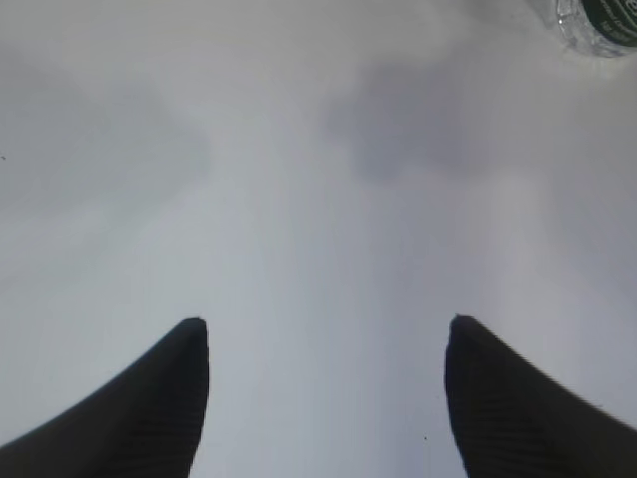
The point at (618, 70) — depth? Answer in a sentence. The camera is 0.283 metres from the point at (618, 70).
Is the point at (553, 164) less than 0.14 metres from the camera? No
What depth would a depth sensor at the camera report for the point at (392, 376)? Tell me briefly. Maybe 0.286 metres.
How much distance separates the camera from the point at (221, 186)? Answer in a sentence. It's 0.271 metres away.
